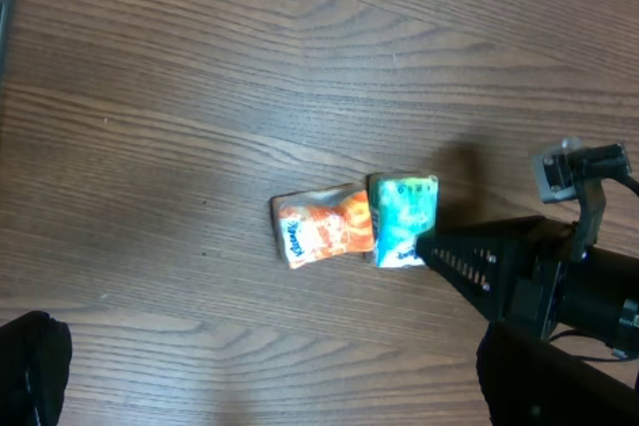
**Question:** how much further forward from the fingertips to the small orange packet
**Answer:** 8.8 inches

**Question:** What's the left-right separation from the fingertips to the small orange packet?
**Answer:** 1.6 inches right

